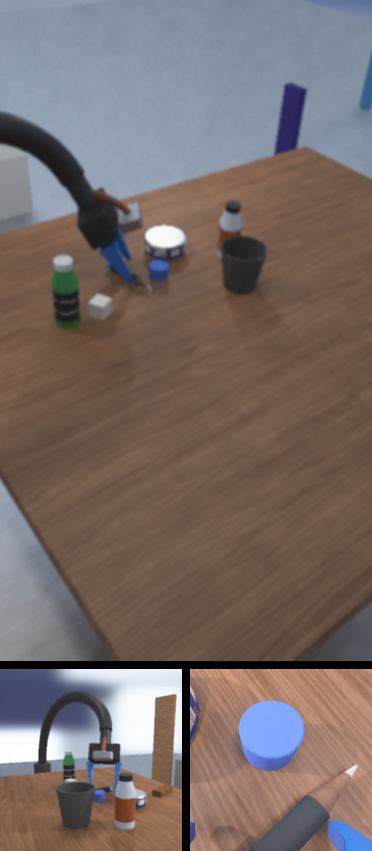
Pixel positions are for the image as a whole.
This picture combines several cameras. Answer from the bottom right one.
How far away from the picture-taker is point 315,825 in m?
0.093

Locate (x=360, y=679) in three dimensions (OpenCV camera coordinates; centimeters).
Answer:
(6.6, -6.7, 15.3)

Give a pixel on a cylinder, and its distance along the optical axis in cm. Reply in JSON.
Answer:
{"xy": [271, 734], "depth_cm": 9.6}

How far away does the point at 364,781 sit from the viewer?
0.402 ft

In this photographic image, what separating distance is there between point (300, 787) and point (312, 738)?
38 mm

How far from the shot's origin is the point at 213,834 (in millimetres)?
99

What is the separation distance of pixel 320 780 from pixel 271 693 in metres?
0.079

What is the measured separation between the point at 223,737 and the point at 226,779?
0.104 feet

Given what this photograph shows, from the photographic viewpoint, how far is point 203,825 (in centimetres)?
10.0

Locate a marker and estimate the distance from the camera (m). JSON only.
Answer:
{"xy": [304, 817], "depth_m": 0.092}

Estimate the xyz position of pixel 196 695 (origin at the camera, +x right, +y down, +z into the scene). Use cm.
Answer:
(-6.9, -5.2, 13.0)

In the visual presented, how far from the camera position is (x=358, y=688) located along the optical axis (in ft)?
0.489

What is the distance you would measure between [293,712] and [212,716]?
6.5 centimetres

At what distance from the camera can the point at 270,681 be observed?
0.142 metres

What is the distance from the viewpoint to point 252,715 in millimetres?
99

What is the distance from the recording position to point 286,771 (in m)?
0.118
